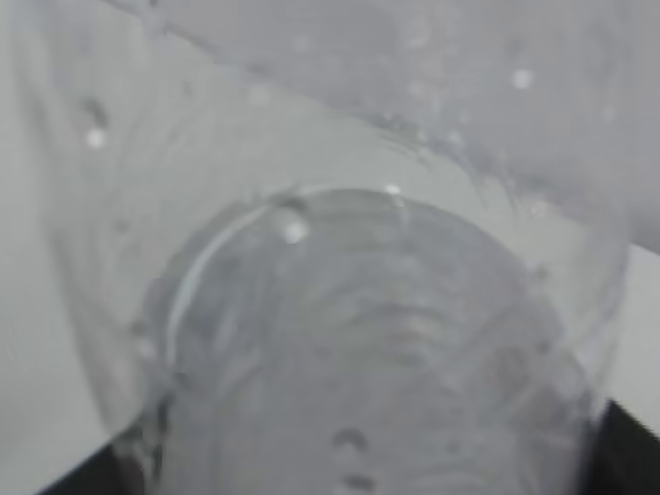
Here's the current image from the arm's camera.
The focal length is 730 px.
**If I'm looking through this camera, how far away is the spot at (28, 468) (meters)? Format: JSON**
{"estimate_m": 0.244}

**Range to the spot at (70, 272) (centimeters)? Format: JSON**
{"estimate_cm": 32.1}

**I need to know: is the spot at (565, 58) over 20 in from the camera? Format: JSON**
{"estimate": false}

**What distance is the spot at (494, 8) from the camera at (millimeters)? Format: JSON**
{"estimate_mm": 353}

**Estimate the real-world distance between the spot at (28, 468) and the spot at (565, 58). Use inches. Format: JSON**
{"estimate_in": 11.5}

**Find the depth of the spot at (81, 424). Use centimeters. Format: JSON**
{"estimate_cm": 26.0}

